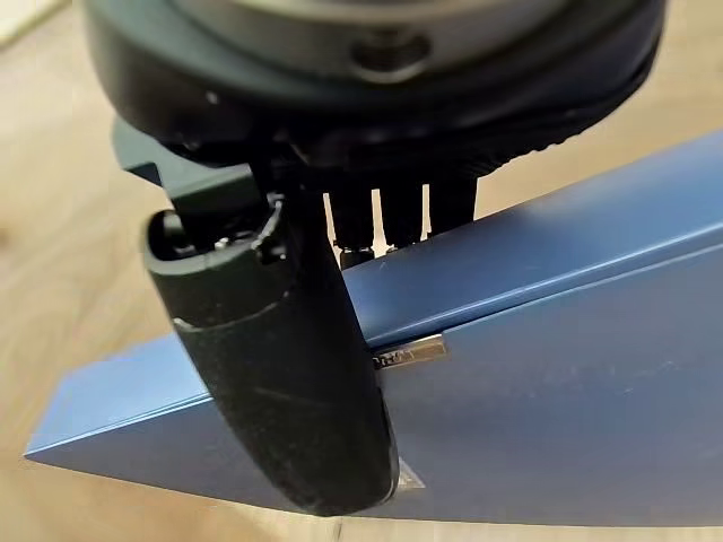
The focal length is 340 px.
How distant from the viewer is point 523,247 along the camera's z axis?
7.9 centimetres

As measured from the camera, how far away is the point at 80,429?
0.117 metres

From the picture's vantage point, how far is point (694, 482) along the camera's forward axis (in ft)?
0.439

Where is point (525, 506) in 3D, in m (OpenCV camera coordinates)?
(0.076, 0.103, 0.157)

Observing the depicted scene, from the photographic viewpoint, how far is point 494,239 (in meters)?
0.086

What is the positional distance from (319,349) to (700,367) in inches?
3.78

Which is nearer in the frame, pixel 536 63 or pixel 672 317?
pixel 536 63

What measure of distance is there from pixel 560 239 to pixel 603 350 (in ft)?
0.095

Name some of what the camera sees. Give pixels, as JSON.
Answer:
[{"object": "flat blue folder", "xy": [542, 374]}]

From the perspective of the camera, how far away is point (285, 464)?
7.4cm

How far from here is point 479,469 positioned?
5.13 inches

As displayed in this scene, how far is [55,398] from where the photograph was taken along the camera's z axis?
13.6 cm

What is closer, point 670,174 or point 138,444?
point 670,174

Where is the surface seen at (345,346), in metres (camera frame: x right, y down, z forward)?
(-0.003, 0.012, 0.065)

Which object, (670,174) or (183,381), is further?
(183,381)

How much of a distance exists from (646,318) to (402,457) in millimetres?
89

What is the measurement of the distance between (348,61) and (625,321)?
0.250 ft

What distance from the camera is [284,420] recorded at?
2.59 inches
